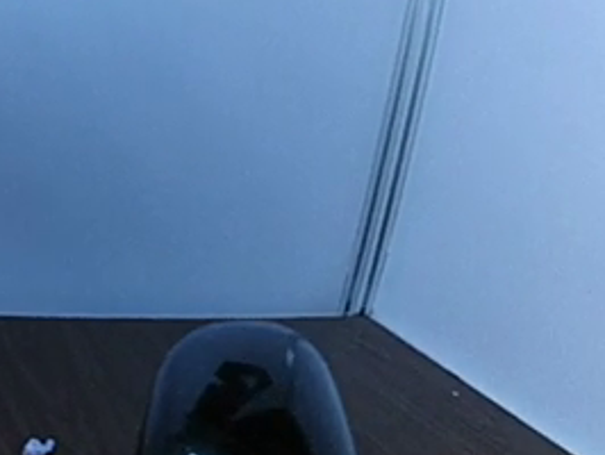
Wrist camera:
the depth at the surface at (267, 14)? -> 80.8 cm.
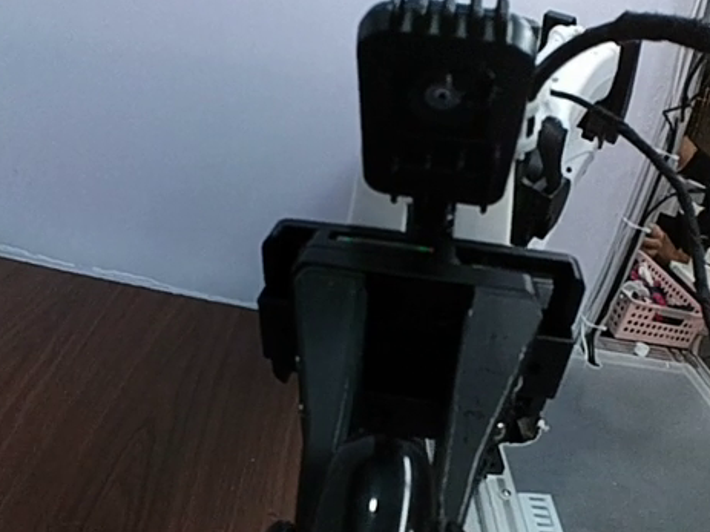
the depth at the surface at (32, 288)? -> 60.3 cm.
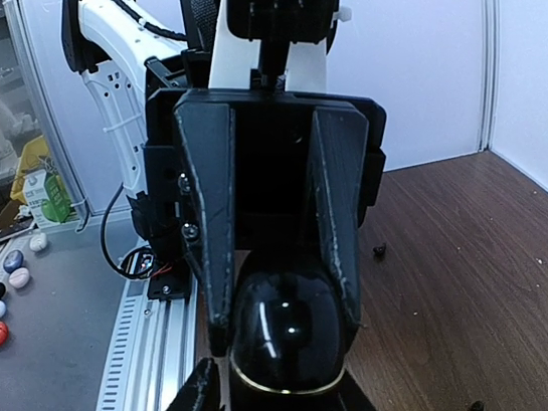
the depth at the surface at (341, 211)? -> 9.0 cm.
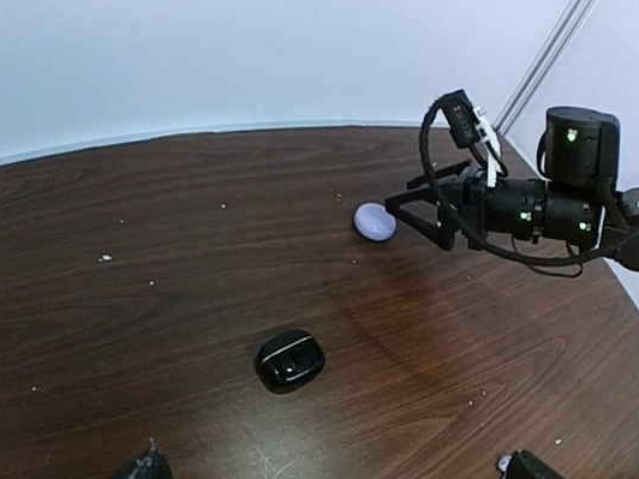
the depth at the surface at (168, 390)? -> 29.4 cm.
